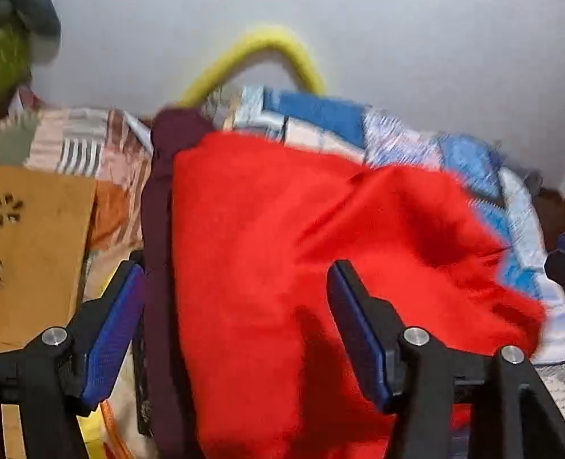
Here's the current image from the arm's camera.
<question>How far away from the viewer does pixel (400,182) sit? Answer in a sentence.</question>
<answer>From the look of it, pixel (400,182) is 23.0 centimeters from the camera.</answer>
<question>distance pixel (199,34) and pixel (465,89)
Answer in a sentence.</question>
<answer>The real-world distance between pixel (199,34) and pixel (465,89) is approximately 116.1 centimeters.</answer>
<question>Let me know the depth of pixel (465,89). Answer in a sentence.</question>
<answer>Pixel (465,89) sits 133.3 centimeters from the camera.</answer>
<question>Which of pixel (151,71) or pixel (316,116) is the shorter distance from the camera? Answer in a sentence.</question>
<answer>Between pixel (151,71) and pixel (316,116), the one closer to the camera is pixel (316,116).</answer>
<question>Please compute the straight-line distance between pixel (400,182) and pixel (151,71). Answer in a sentence.</question>
<answer>The actual distance between pixel (400,182) and pixel (151,71) is close to 126.5 centimeters.</answer>
<question>Which one is deeper in the image, pixel (199,34) or pixel (274,100)? Answer in a sentence.</question>
<answer>Of pixel (274,100) and pixel (199,34), the camera is farther from pixel (199,34).</answer>
<question>How far does pixel (121,164) lie from the point of view of this shot? Answer in a sentence.</question>
<answer>The z-distance from the camera to pixel (121,164) is 68.2 centimeters.</answer>
<question>Measure the straight-line distance from pixel (121,164) to pixel (274,100). Answer in a sentence.</question>
<answer>Pixel (121,164) and pixel (274,100) sit about 35.3 centimeters from each other.</answer>
